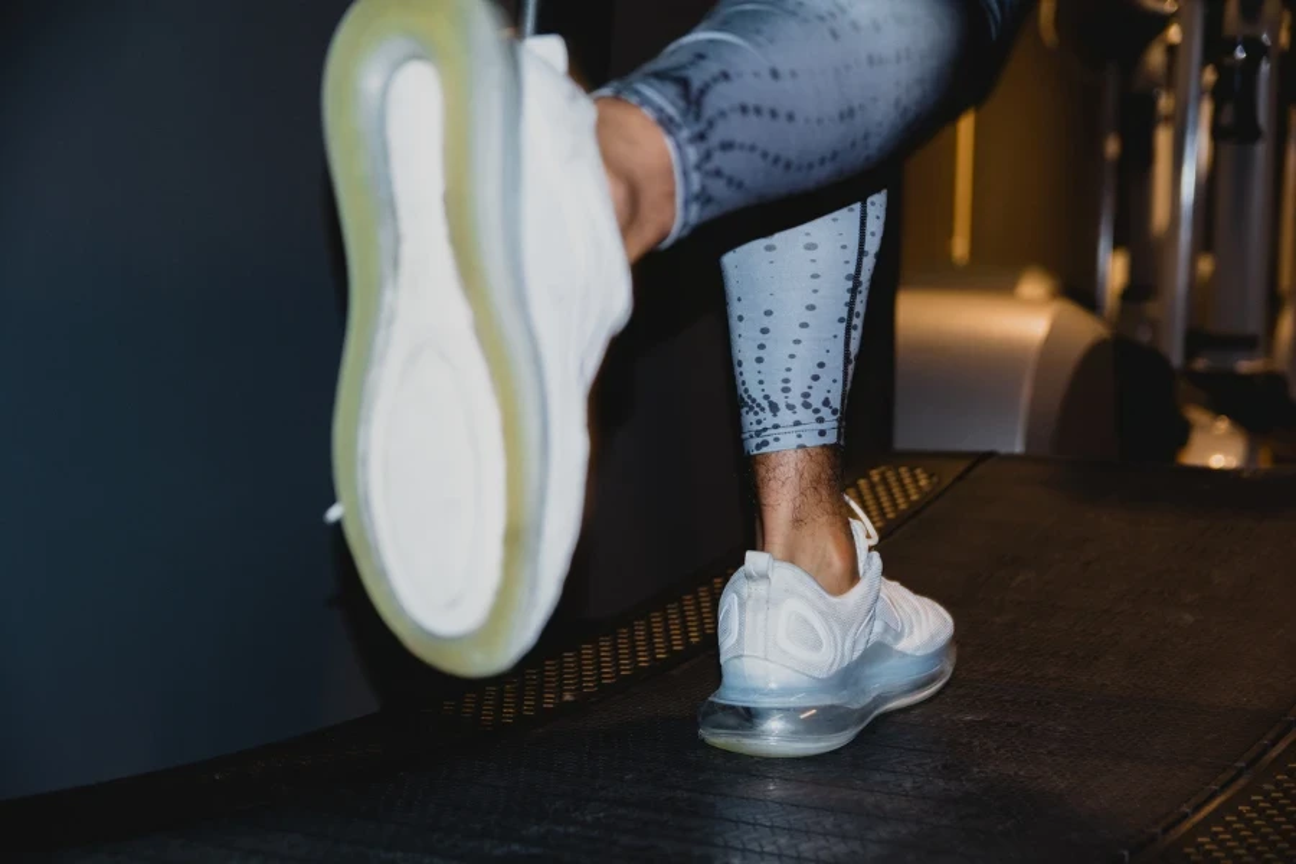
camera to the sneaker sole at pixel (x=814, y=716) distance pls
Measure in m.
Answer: around 1.6 m
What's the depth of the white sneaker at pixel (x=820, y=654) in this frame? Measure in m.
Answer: around 1.6 m
